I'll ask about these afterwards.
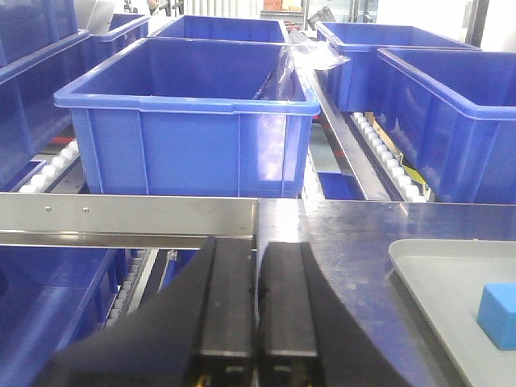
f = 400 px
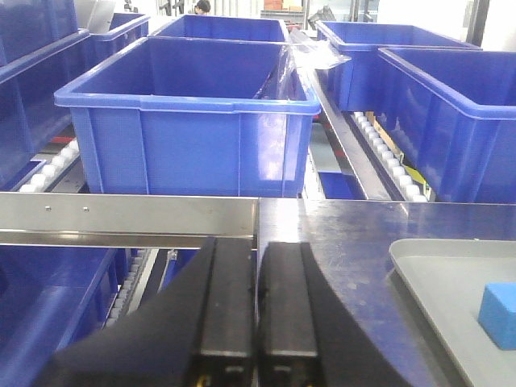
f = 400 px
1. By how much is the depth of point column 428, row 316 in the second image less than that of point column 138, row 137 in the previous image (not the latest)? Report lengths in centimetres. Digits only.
23.0
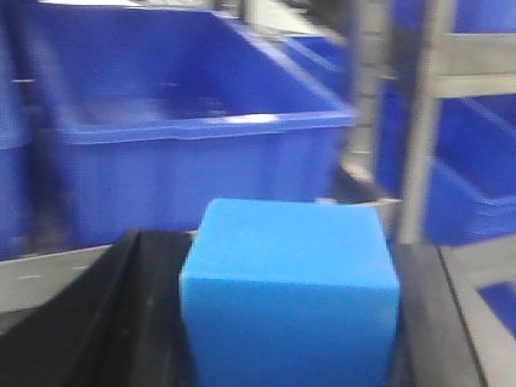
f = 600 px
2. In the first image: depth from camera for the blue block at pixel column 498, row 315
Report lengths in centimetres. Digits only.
29.1
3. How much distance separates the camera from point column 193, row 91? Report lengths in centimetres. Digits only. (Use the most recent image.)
111.9
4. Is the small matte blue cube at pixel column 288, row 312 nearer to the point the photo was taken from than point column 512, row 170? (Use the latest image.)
Yes
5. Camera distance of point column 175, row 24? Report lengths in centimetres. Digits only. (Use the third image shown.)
107.0
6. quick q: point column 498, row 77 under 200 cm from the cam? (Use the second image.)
Yes
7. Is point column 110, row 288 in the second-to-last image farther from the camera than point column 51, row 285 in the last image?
Yes
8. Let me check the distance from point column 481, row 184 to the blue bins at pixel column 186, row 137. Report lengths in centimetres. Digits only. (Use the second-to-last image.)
44.2
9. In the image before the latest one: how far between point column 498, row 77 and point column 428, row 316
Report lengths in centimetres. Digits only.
86.6
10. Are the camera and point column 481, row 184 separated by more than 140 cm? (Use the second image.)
No
